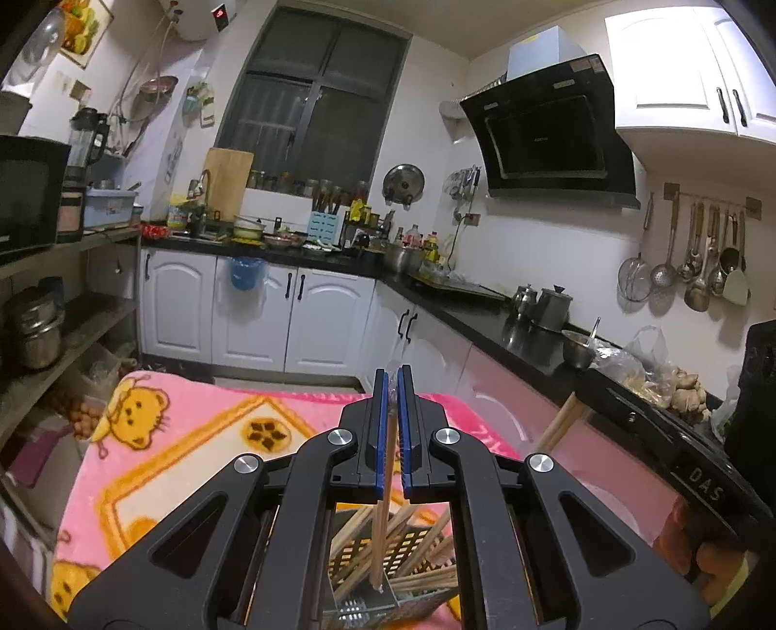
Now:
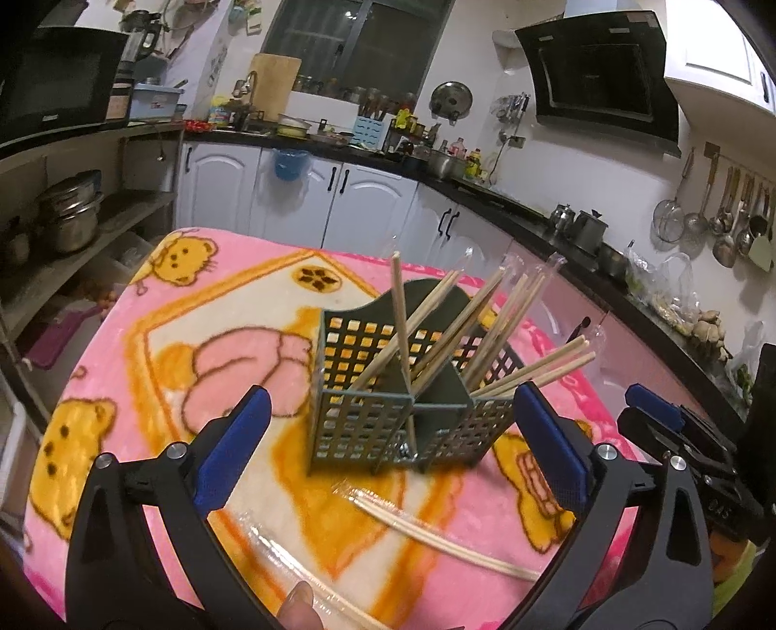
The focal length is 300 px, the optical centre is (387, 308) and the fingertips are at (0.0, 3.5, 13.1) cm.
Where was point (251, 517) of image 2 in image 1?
out of view
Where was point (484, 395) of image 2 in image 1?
[417, 581]
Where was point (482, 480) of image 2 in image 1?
[435, 626]
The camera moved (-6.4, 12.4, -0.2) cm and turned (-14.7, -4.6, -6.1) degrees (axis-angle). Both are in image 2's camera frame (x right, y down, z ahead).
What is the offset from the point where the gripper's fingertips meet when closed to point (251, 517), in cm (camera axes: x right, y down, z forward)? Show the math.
Match in image 1: out of view, so can't triangulate
Estimated depth ≈ 17.1 cm
Right of the camera ≈ -10.5 cm
Down from the camera ≈ 16.1 cm
From the fingertips = (right, down, depth) - fingertips = (-10.5, 16.1, 17.1) - (0.0, 3.5, 13.1) = (-10.5, 12.6, 4.0) cm
Between the fingers? no
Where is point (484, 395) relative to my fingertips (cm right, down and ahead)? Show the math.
Match in image 1: (417, 581)
Lens distortion: too large to triangulate
Estimated depth ≈ 25.1 cm
Right of the camera ≈ 8.7 cm
Down from the camera ≈ 7.7 cm
From the fingertips = (right, down, depth) - fingertips = (8.7, 7.7, 25.1) - (0.0, 3.5, 13.1) = (8.7, 4.2, 12.0) cm
Between the fingers? no
